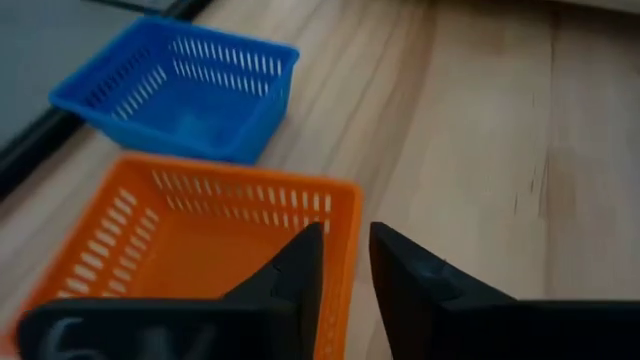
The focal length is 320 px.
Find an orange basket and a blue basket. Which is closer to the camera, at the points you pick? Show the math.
Orange basket: at (187, 221), depth ~ 23.4 cm
Blue basket: at (183, 88), depth ~ 30.8 cm
Comparison: 23.4 < 30.8
Answer: orange basket
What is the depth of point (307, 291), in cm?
6.5
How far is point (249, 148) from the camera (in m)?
0.228
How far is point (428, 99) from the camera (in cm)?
29.8
